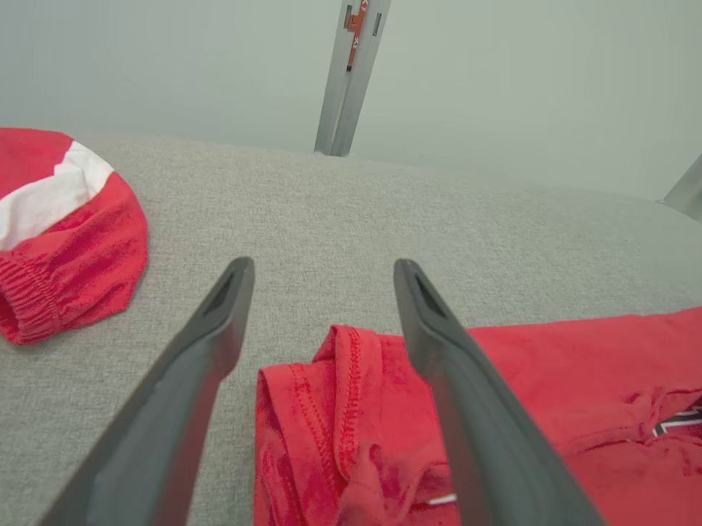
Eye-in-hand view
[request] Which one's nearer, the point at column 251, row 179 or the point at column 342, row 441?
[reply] The point at column 342, row 441
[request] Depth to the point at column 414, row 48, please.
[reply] Approx. 64.4 cm
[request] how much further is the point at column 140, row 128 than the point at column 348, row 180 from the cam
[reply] Approx. 23.8 cm
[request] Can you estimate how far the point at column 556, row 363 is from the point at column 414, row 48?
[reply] Approx. 61.2 cm
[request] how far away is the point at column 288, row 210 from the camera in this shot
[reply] Approx. 29.8 cm
